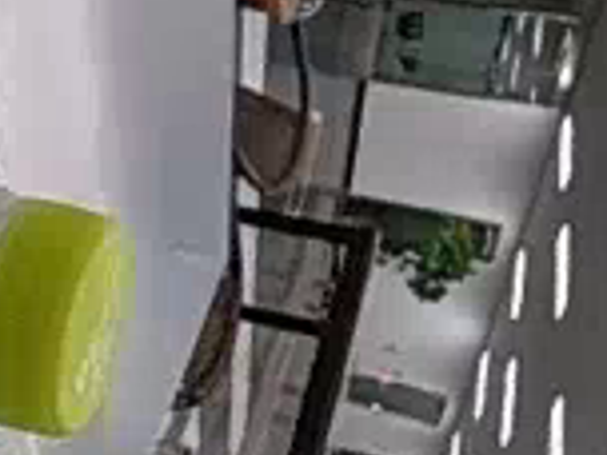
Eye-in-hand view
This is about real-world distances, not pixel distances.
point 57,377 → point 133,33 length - 39.0 cm
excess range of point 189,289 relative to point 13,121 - 14.3 cm
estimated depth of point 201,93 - 51.2 cm
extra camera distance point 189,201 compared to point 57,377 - 43.2 cm
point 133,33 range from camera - 49.5 cm
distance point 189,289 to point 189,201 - 5.8 cm
